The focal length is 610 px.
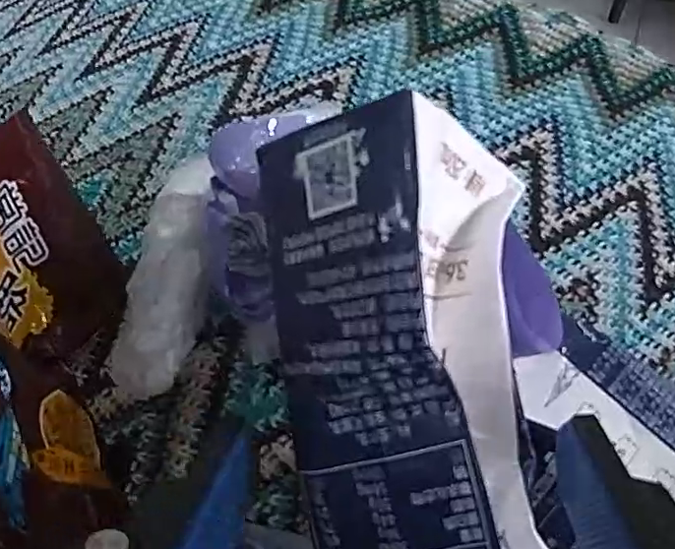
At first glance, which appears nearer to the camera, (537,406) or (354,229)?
(354,229)

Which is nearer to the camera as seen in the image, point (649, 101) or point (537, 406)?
point (537, 406)

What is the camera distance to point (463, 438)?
9.1cm

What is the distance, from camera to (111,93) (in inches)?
9.84

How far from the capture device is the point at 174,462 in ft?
0.51

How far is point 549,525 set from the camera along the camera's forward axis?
0.419 ft

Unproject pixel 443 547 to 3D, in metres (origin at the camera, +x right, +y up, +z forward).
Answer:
(0.016, -0.045, 0.091)

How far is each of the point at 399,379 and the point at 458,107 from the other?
166 millimetres

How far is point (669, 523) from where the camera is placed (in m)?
0.07

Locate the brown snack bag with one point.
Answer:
[14,333]

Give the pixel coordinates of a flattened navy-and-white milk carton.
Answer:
(407,392)

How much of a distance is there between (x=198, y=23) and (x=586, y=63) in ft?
0.62

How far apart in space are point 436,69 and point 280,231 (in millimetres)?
170

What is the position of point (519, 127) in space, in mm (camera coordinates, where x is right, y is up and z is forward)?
(71, 58, 226)

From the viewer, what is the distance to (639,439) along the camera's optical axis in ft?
0.46

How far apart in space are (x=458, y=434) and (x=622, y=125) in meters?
0.18

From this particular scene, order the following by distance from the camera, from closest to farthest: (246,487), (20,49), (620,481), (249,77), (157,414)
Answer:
(620,481), (246,487), (157,414), (249,77), (20,49)

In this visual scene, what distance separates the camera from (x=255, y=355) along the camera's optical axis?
171mm

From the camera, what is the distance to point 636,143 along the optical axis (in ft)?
0.71
